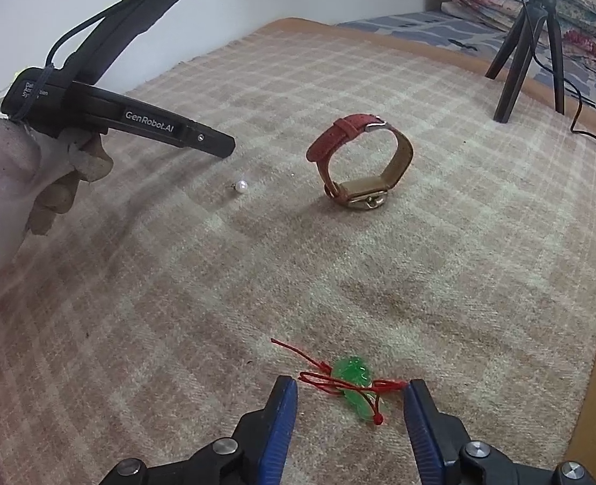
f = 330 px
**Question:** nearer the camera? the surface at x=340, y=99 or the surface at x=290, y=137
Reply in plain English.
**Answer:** The surface at x=290, y=137 sits closer.

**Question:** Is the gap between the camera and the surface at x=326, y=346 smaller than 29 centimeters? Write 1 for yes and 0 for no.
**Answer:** 1

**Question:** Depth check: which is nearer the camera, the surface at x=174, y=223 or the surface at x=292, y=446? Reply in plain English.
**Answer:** It looks like the surface at x=292, y=446 is nearer.

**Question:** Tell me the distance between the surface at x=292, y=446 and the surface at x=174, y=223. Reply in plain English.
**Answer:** Roughly 16.3 centimeters in a straight line.

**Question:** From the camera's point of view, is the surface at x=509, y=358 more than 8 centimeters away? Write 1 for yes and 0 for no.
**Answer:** 1

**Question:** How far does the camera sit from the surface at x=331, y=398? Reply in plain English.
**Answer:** 13.2 centimeters.

